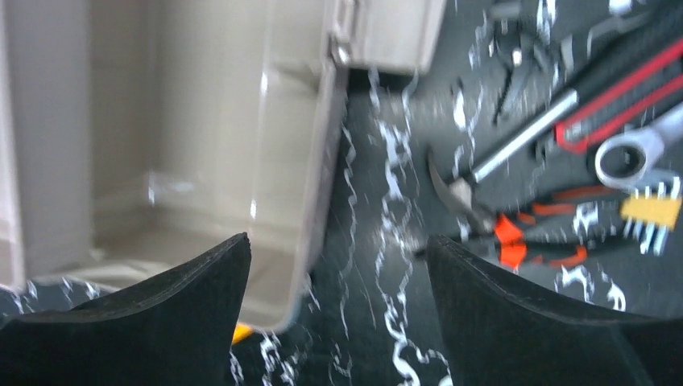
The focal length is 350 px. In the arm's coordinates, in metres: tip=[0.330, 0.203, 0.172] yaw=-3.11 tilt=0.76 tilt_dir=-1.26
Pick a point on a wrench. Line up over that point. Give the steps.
Wrench: pixel (636, 153)
Where the gripper would land: (383, 192)
Error right in the picture ~ 0.184 m
Error up in the picture ~ 0.034 m
Picture right, in the arm's axes = (cos(yaw), sin(yaw)) = (cos(-3.11), sin(-3.11)) = (-1.000, -0.032)
Picture up, in the arm's axes = (-sin(yaw), cos(yaw)) = (0.032, -1.000)
Move = error right * picture right + error up * picture up = 0.184 * (-1.000, -0.032) + 0.034 * (0.032, -1.000) = (-0.183, -0.040) m
Goal = tip + move = (0.330, 0.203) + (-0.183, -0.040) = (0.147, 0.163) m
Length of the move = sqrt((-0.183)**2 + (-0.040)**2) = 0.187 m
Lined up before moving (within 0.02 m)? 0.187 >= 0.02, so no
